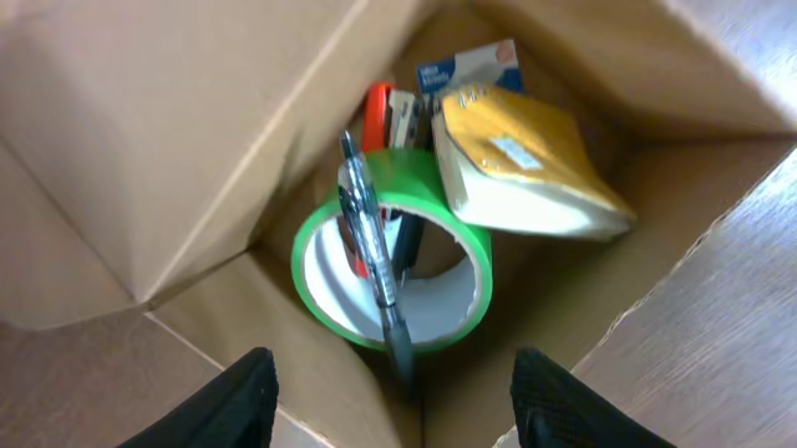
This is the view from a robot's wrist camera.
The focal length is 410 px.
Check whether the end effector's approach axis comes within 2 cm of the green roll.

no

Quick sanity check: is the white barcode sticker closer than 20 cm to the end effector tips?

yes

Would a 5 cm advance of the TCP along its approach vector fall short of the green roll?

yes

